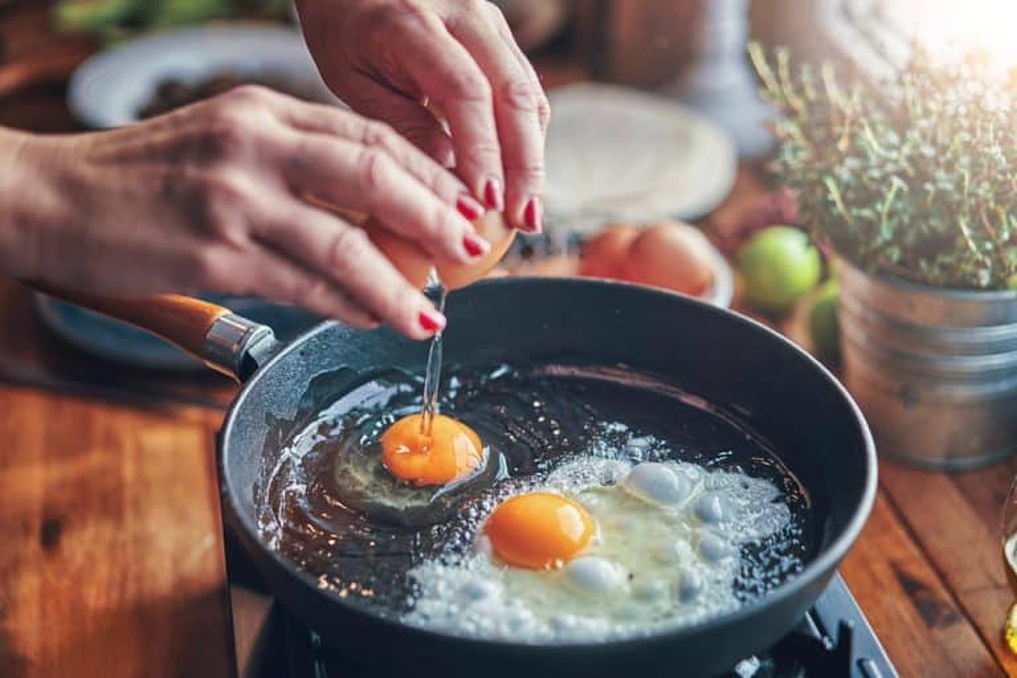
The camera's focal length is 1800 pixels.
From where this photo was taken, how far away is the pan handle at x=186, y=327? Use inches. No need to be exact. 32 in, roughly.
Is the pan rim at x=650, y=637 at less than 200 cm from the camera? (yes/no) Yes
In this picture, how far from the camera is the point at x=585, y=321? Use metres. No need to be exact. I'd say 0.88 m.
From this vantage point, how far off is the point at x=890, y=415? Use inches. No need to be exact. Around 38 in.
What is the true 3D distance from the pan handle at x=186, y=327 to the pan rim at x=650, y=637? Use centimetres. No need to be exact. About 27 cm, straight-line.
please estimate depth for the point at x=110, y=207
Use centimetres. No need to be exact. About 66 cm.
